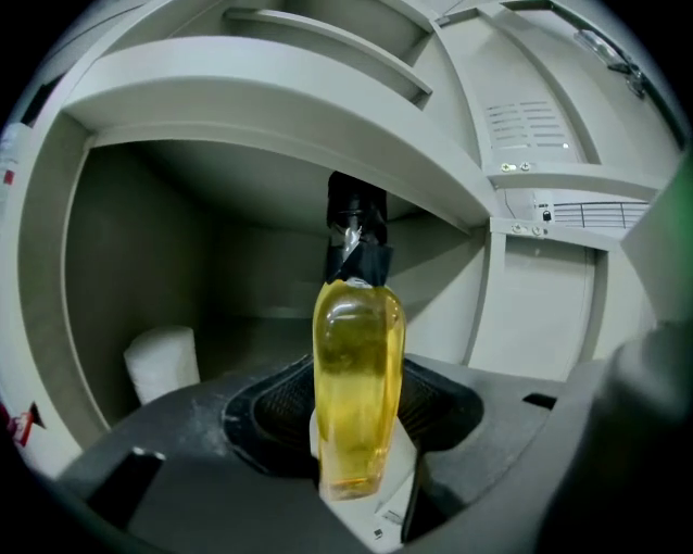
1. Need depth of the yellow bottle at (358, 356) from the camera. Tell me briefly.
Depth: 2.7 inches.
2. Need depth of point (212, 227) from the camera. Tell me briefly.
I'd say 11.5 inches.
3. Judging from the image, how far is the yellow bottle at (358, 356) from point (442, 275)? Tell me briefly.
The distance is about 4.9 inches.
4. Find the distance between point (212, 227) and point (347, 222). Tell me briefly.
14.7 inches or so.
